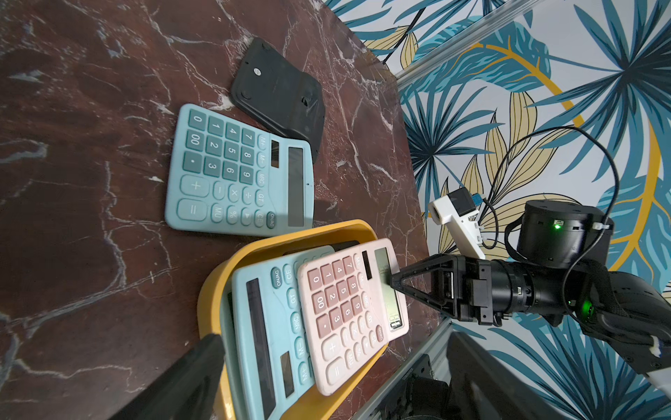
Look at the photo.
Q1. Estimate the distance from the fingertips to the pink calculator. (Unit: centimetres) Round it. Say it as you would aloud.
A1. Eighteen centimetres

